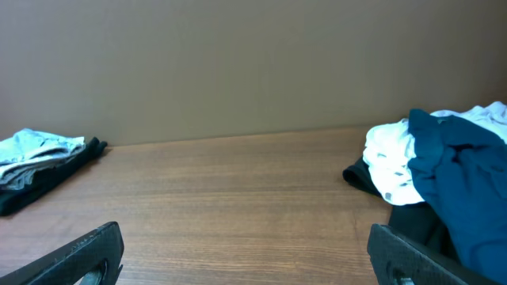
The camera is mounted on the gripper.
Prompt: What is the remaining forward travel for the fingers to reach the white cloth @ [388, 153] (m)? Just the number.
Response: 0.312

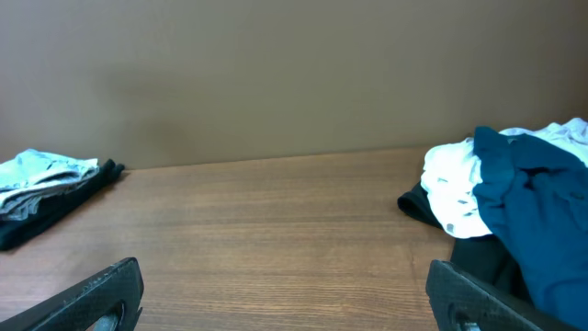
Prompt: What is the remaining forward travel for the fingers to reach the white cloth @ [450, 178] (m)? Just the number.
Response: 0.311

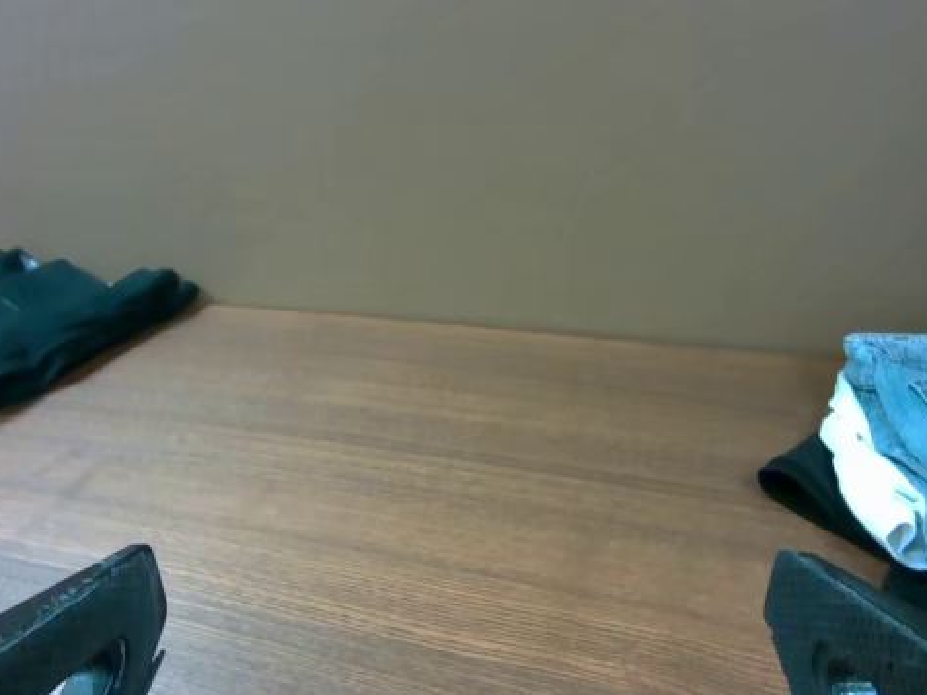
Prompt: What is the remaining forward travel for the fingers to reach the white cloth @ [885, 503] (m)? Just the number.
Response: 0.220

